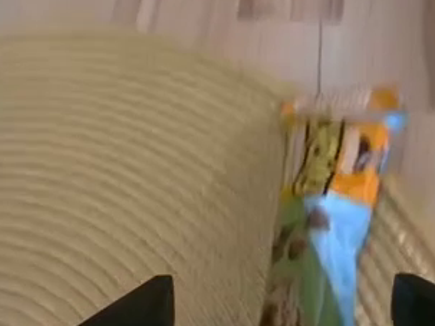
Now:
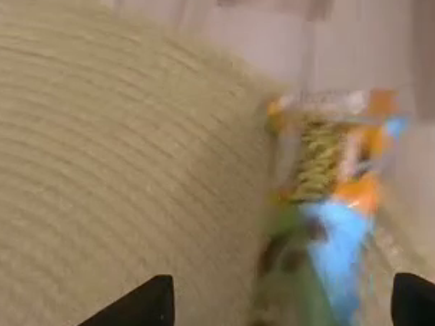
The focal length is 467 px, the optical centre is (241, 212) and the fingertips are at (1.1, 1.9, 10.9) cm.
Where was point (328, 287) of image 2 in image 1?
[330, 272]
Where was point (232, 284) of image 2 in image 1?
[253, 271]
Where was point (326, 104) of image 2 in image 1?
[334, 103]
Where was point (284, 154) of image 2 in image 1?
[293, 153]
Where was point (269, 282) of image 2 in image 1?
[277, 268]
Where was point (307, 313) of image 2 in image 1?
[310, 295]
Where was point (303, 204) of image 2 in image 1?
[306, 198]
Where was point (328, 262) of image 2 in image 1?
[330, 249]
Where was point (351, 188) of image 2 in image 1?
[352, 181]
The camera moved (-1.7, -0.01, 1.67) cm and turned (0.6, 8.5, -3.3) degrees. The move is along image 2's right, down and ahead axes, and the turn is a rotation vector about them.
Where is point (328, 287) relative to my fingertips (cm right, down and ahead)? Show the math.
Match in image 1: (330, 272)
Lens distortion: small
With the camera's turn undone = (330, 272) rotated by (-0.6, -8.5, 3.3) degrees = (256, 279)
Shift in x = 256 - 328 = -72 px
Pixels from centre = 256 - 241 = 15 px
Depth = (focal length * move right - pixels from centre * move ahead) / shift = (467 * (-1.7) - 15 * 1.67) / (-72) = (-793.9 - 25.05) / (-72) = -818.95 / (-72) = 11.4 cm
Right of the camera = (x - centre x) * depth / focal length = (328 - 241) * 11.4 / 467 = 2.1 cm
Down from the camera = (y - centre y) * depth / focal length = (287 - 212) * 11.4 / 467 = 1.8 cm
From the fingertips = (right, down, depth) - fingertips = (2.1, 1.8, 11.4) - (1.1, 1.9, 10.9) = (1.0, -0.1, 0.5) cm
Between the fingers? yes
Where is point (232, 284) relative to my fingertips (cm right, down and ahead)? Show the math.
Match in image 1: (253, 271)
Lens distortion: small
With the camera's turn undone = (253, 271) rotated by (-0.6, -8.5, 3.3) degrees = (180, 275)
Shift in x = 180 - 232 = -52 px
Pixels from centre = 180 - 241 = -61 px
Depth = (focal length * move right - pixels from centre * move ahead) / shift = (467 * (-1.7) - (-61) * 1.67) / (-52) = (-793.9 - (-101.87)) / (-52) = -692.03 / (-52) = 13.3 cm
Right of the camera = (x - centre x) * depth / focal length = (232 - 241) * 13.3 / 467 = -0.3 cm
Down from the camera = (y - centre y) * depth / focal length = (284 - 212) * 13.3 / 467 = 2.1 cm
From the fingertips = (right, down, depth) - fingertips = (-0.3, 2.1, 13.3) - (1.1, 1.9, 10.9) = (-1.4, 0.2, 2.4) cm
Between the fingers? no
